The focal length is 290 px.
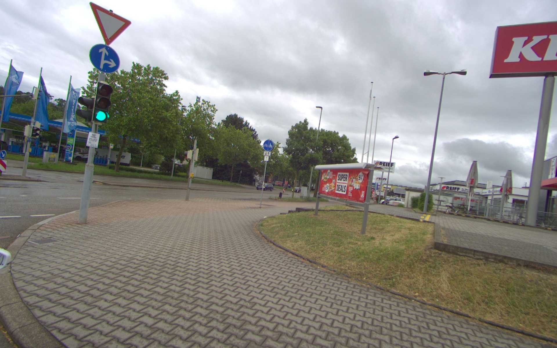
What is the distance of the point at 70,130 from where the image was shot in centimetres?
3442

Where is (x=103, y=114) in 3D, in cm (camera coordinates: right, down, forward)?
(-378, -140, 614)

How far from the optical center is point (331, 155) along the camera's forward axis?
34.4 meters

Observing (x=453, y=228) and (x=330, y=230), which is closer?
(x=330, y=230)

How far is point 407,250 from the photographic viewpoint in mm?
5357

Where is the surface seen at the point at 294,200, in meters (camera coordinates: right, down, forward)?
(1.40, 1.66, 26.96)

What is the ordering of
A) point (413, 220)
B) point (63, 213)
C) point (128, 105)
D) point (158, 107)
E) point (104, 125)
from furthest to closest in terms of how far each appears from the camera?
point (158, 107) > point (128, 105) > point (413, 220) > point (63, 213) > point (104, 125)

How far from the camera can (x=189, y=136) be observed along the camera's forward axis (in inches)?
1745

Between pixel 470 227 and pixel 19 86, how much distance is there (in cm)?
4413

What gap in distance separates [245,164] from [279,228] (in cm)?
6294

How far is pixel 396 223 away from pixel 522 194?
40339 mm

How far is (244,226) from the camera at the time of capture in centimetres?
837

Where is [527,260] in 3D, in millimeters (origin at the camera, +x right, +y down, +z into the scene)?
(4406, 1349, 5097)

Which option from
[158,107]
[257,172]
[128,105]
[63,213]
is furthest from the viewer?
[257,172]

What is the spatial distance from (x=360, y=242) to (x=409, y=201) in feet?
100

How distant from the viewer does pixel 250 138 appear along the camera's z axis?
59.0m

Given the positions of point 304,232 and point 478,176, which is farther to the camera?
point 478,176

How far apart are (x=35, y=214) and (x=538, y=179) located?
23.7m

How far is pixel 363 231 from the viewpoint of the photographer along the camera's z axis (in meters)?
7.06

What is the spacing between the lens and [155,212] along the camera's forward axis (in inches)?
360

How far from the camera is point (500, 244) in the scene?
667 centimetres

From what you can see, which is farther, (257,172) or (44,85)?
(257,172)

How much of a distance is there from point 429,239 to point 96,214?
330 inches
